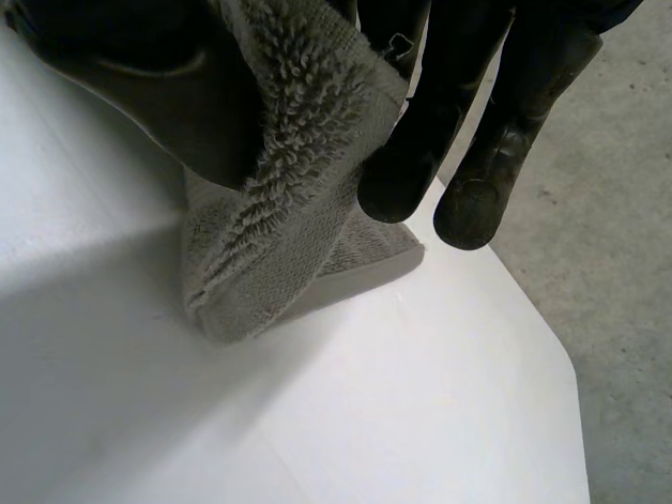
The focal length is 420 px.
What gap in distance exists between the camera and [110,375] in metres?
0.151

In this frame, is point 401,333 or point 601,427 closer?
point 401,333

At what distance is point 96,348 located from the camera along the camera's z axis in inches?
5.99

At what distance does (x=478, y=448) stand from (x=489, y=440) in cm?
2.5

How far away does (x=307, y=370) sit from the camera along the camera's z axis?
0.224m

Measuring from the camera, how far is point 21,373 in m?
0.132

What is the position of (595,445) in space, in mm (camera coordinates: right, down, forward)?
(418, 312, 678)

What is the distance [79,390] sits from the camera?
14.1 cm

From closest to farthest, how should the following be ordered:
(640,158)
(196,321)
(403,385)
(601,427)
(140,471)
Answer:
(140,471) < (196,321) < (403,385) < (640,158) < (601,427)

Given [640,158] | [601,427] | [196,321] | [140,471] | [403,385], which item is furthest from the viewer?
[601,427]

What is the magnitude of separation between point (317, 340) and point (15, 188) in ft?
0.522

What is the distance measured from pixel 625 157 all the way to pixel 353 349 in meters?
0.505

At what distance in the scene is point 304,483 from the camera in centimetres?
18.5

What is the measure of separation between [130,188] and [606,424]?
75.8cm

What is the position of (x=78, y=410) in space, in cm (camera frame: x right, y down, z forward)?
(-8.5, 5.2, 13.8)

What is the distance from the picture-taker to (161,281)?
0.187 metres

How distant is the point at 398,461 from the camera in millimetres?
237

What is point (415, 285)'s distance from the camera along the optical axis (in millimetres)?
381

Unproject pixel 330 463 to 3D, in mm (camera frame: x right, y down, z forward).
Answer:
(-3, 101, 201)

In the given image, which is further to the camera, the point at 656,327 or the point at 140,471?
the point at 656,327

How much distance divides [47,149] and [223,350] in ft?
0.385

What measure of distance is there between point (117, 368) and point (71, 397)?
0.059ft

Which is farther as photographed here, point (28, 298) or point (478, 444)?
point (478, 444)
